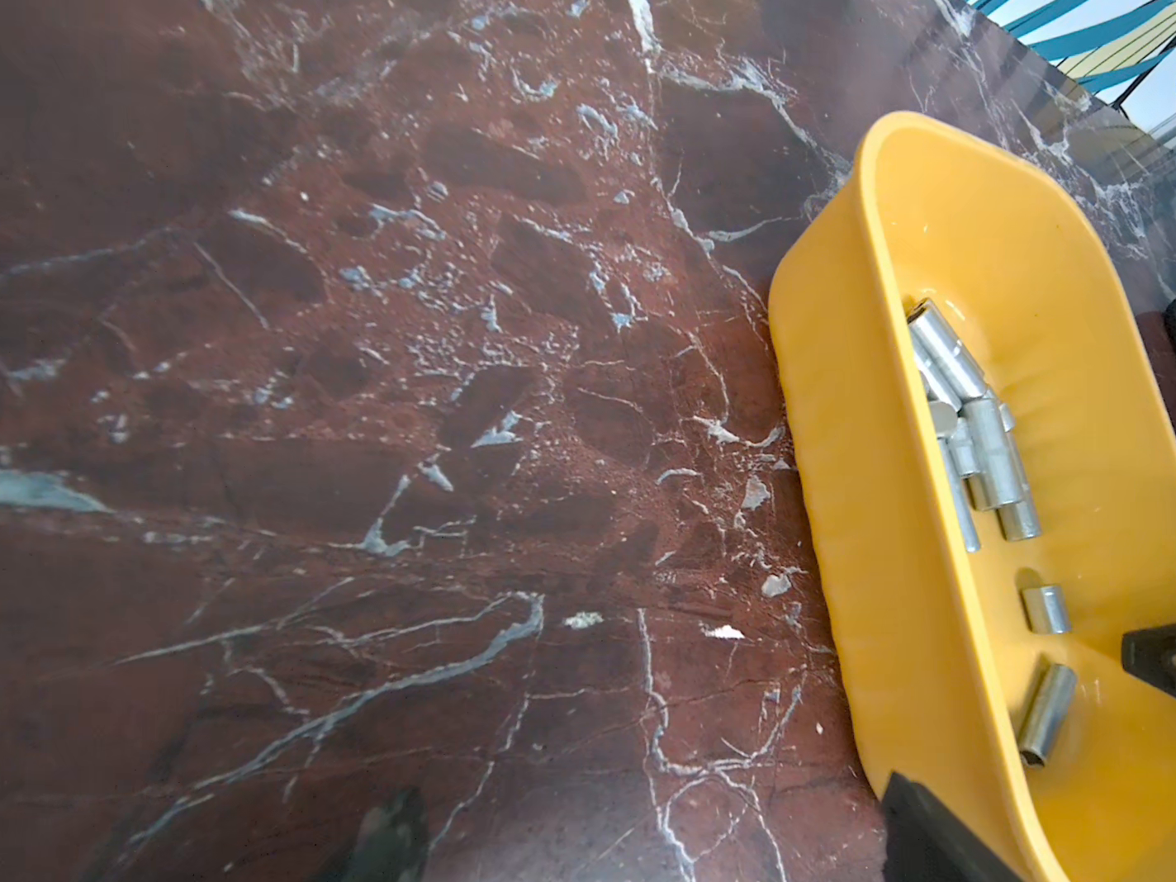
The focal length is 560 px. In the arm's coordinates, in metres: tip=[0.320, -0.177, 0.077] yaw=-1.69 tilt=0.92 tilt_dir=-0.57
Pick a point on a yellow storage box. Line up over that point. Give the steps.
Yellow storage box: at (1130, 827)
Where the gripper would land: (541, 768)
Error right in the picture ≈ 0.206 m
Error up in the picture ≈ -0.026 m
Picture right, in the arm's axes = (cos(yaw), sin(yaw)) = (cos(-1.69), sin(-1.69)) = (-0.119, -0.993)
Picture up, in the arm's axes = (-sin(yaw), cos(yaw)) = (0.993, -0.119)
Move = error right * picture right + error up * picture up = 0.206 * (-0.119, -0.993) + (-0.026) * (0.993, -0.119) = (-0.050, -0.201) m
New position = tip + move = (0.320, -0.177) + (-0.050, -0.201) = (0.270, -0.378) m
Length of the move = sqrt((-0.050)^2 + (-0.201)^2) = 0.207 m
Lined up before moving (within 0.02 m)? 0.207 >= 0.02, so no
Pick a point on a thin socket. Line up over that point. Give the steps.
Thin socket: at (932, 332)
Where the gripper would land: (541, 768)
Error right in the picture ≈ 0.164 m
Error up in the picture ≈ 0.164 m
Picture right, in the arm's axes = (cos(yaw), sin(yaw)) = (cos(-1.69), sin(-1.69)) = (-0.119, -0.993)
Picture up, in the arm's axes = (-sin(yaw), cos(yaw)) = (0.993, -0.119)
Move = error right * picture right + error up * picture up = 0.164 * (-0.119, -0.993) + 0.164 * (0.993, -0.119) = (0.143, -0.182) m
New position = tip + move = (0.320, -0.177) + (0.143, -0.182) = (0.463, -0.359) m
Length of the move = sqrt(0.143^2 + (-0.182)^2) = 0.231 m
Lined up before moving (within 0.02 m)? 0.231 >= 0.02, so no
